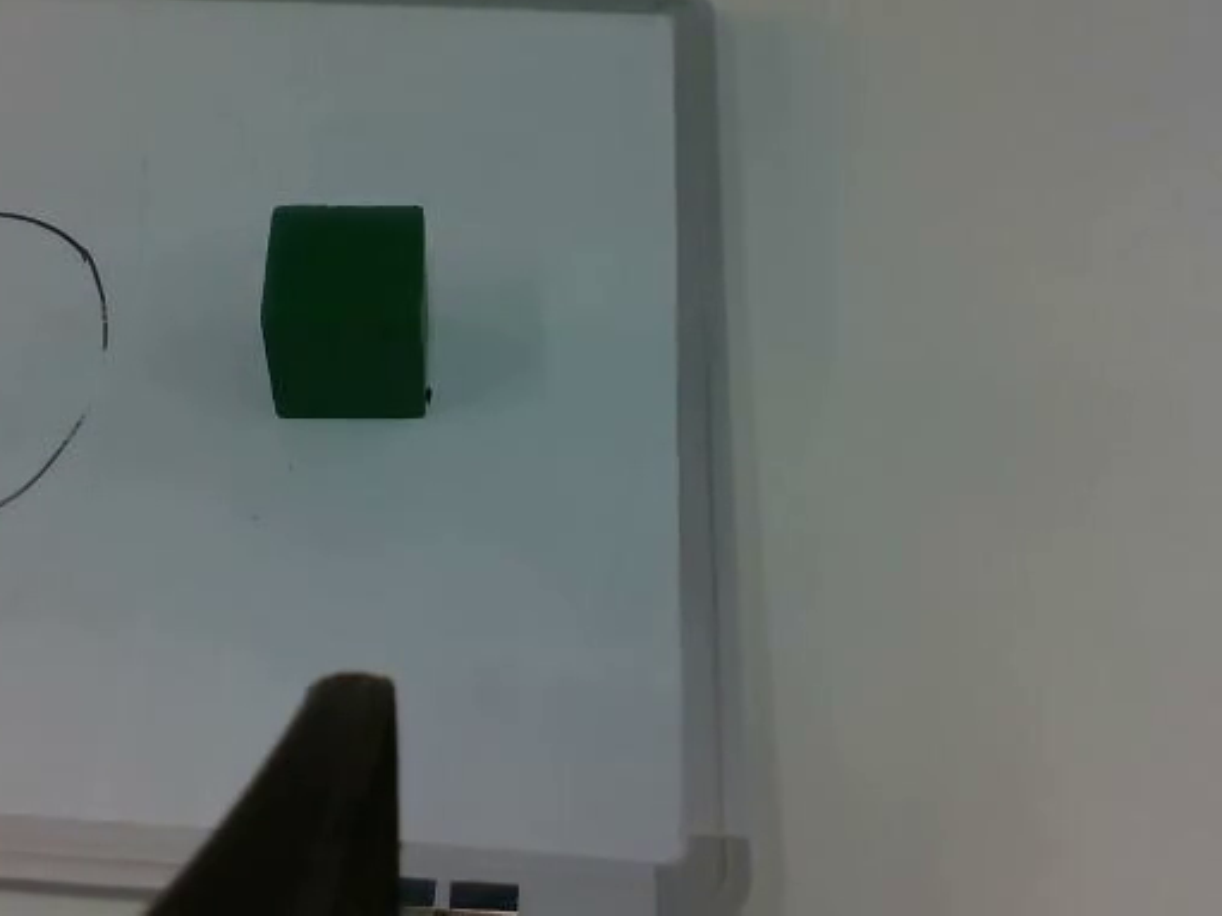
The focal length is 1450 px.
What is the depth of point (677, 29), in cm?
59.3
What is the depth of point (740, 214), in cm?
52.9
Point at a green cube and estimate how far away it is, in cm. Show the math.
Location: (343, 307)
Endpoints: (344, 206), (344, 417)
Span in pixels = 417 - 206 = 211 px
True span ≈ 6.7 cm
Distance from the camera = focal length * true span / span in pixels = 1450 * 6.7 / 211 = 46.0 cm
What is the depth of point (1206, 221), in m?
0.518
